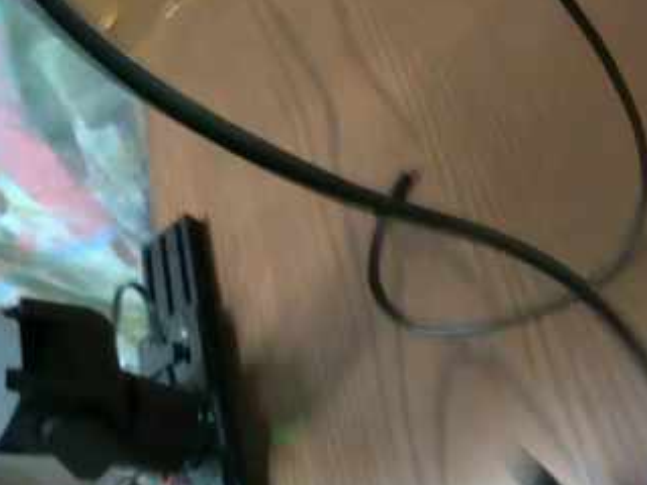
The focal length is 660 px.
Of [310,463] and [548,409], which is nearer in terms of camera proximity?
[548,409]

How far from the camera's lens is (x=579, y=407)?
325mm

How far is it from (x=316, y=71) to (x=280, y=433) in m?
0.310

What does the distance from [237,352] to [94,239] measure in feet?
2.239

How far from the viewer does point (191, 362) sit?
47.6cm

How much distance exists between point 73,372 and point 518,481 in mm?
247

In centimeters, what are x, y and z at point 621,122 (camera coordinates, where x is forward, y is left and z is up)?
(37.8, -16.8, 6.7)

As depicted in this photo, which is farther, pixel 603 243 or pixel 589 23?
pixel 589 23

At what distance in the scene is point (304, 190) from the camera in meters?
0.523

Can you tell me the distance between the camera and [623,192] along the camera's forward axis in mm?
359

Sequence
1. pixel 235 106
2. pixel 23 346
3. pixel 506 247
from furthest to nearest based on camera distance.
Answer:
pixel 235 106
pixel 506 247
pixel 23 346

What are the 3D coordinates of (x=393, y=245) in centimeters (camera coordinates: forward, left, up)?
(44.3, -4.6, -0.3)

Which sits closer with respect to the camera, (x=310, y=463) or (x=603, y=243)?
(x=603, y=243)

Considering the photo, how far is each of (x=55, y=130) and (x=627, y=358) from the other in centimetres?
82.1

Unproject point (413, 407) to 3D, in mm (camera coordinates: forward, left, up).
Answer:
(383, -53, -97)

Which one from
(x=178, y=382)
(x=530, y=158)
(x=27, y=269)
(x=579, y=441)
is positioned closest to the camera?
(x=579, y=441)

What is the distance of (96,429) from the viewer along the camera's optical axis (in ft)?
1.211

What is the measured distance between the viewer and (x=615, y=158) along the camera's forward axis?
37.2 cm

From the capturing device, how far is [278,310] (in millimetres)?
486

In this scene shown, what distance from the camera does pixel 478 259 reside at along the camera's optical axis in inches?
15.67

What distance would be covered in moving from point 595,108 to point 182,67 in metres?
0.478

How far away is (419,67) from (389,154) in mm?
73

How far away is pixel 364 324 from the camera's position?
430 mm
